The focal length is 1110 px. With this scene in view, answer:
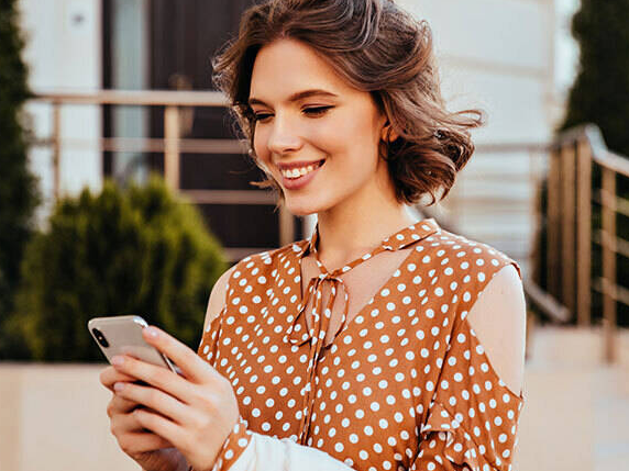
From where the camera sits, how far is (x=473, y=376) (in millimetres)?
1333

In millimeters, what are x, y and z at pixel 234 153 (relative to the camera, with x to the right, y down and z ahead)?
(-464, -481, 6468)

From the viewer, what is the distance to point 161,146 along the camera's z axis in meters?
6.13

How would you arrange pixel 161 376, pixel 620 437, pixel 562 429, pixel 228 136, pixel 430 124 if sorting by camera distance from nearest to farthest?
pixel 161 376 < pixel 430 124 < pixel 562 429 < pixel 620 437 < pixel 228 136

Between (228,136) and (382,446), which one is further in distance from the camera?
(228,136)

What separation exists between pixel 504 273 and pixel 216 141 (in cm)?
537

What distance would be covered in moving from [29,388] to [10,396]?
97 mm

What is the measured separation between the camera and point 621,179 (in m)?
6.38

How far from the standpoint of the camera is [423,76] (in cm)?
150

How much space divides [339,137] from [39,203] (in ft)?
12.5

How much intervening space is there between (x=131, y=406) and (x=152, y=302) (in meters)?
2.96

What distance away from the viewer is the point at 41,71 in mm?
6200

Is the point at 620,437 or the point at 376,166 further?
the point at 620,437

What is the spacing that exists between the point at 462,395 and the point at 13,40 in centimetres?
407

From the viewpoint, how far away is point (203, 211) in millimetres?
6782

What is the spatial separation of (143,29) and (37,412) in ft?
11.0

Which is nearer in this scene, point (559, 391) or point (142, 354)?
point (142, 354)

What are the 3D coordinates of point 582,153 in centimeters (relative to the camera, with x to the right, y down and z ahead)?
(136, -42, 558)

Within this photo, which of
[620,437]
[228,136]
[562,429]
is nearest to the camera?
[562,429]

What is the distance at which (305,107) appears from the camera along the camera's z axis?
145 centimetres

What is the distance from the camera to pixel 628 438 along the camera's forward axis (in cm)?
521

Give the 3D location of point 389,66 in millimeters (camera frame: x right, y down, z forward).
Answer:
(99, -222, 1444)

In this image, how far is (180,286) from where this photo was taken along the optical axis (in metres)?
4.32
